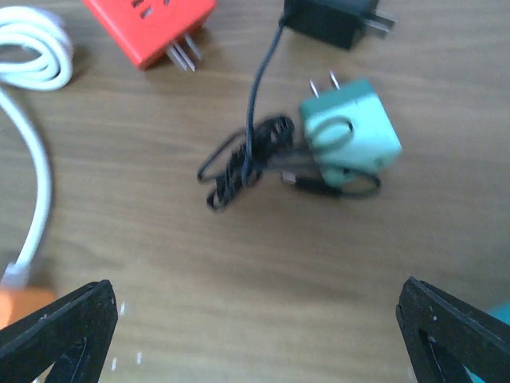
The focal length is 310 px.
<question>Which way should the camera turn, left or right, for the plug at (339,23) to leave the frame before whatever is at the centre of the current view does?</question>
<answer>Left.</answer>
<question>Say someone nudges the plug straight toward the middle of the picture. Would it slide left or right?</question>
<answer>Left.</answer>
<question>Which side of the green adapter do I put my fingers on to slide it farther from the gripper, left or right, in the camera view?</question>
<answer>Left.</answer>
